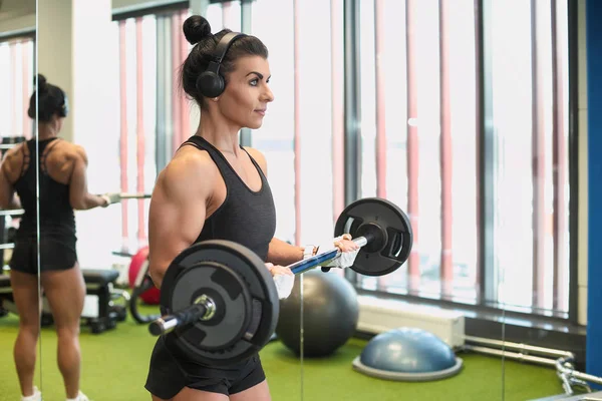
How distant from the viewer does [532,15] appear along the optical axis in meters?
3.72

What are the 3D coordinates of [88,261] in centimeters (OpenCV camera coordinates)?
(-77, 22, 279)

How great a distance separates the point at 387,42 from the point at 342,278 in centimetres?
146

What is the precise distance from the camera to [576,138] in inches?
152

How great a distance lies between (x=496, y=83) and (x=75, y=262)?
2178 millimetres

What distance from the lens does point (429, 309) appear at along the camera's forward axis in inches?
167

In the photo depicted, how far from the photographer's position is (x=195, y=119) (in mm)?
2742

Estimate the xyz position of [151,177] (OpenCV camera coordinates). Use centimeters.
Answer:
(-59, -9, 299)

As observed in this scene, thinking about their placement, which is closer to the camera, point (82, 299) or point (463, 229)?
point (82, 299)

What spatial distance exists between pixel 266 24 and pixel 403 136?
6.05 ft

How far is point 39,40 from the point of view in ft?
8.50

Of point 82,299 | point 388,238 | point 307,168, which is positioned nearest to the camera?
point 388,238

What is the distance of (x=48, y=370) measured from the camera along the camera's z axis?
2.79 m

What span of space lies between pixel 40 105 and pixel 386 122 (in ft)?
8.25

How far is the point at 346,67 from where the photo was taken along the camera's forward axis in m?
4.26

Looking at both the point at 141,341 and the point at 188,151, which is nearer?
the point at 188,151

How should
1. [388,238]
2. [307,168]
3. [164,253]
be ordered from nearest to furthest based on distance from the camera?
[164,253], [388,238], [307,168]

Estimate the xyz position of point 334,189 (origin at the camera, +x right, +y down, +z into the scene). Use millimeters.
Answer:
(197, -62, 4477)

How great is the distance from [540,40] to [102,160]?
2293 millimetres

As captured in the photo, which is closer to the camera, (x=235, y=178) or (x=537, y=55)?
(x=235, y=178)

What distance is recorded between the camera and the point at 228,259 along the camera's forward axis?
137cm

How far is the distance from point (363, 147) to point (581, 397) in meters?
2.15

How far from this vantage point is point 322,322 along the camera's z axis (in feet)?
12.6
